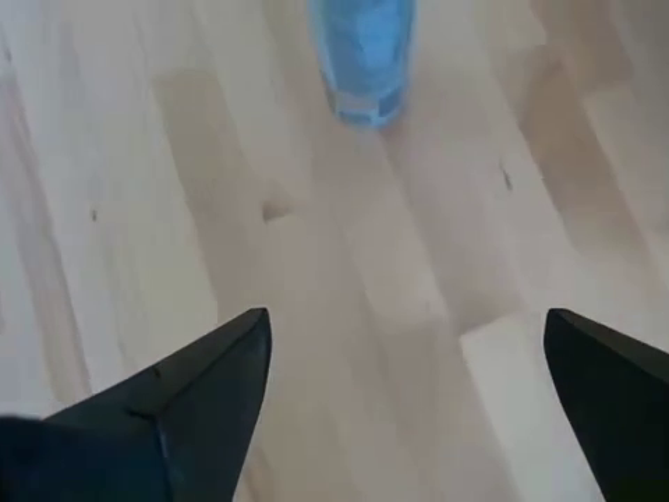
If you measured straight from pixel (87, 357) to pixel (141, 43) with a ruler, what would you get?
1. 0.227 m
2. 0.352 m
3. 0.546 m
1. 0.227 m
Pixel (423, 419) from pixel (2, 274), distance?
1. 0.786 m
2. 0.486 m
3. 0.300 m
3. 0.300 m
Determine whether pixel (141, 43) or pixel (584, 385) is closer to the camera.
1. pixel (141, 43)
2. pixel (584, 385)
2. pixel (584, 385)
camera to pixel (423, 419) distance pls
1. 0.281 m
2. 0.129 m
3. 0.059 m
1. 0.281 m
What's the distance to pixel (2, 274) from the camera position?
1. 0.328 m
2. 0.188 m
1. 0.328 m
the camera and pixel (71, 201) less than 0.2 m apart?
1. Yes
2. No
2. No
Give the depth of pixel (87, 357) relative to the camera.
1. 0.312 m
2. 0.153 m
1. 0.312 m
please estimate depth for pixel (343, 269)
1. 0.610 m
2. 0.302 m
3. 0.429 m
2. 0.302 m
